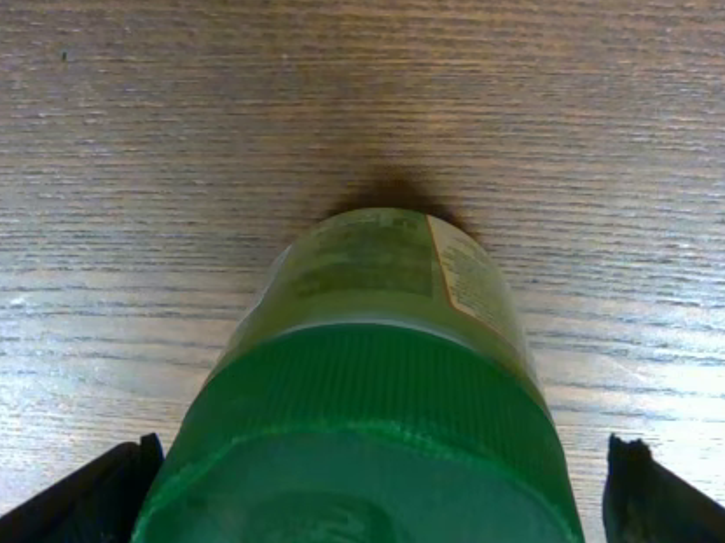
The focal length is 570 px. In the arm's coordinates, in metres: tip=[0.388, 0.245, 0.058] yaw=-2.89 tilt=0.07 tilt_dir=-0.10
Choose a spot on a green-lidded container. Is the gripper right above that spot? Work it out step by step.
Green-lidded container: pixel (362, 472)
Spot straight below the gripper: (369, 479)
Gap right in the image ≈ 0.001 m
Gap up in the image ≈ 0.018 m
Image right, in the arm's axes = (cos(yaw), sin(yaw)) = (cos(-2.89), sin(-2.89)) = (-0.969, -0.249)
Image up, in the arm's axes = (-sin(yaw), cos(yaw)) = (0.249, -0.969)
Move = gap right × image right + gap up × image up = 0.001 × (-0.969, -0.249) + 0.018 × (0.249, -0.969) = (0.004, -0.018) m
New position = tip + move = (0.388, 0.245) + (0.004, -0.018) = (0.392, 0.227) m
Length of the move = √(0.004² + (-0.018)²) = 0.018 m
Lined up (within 0.02 m)? 0.018 < 0.02, so yes
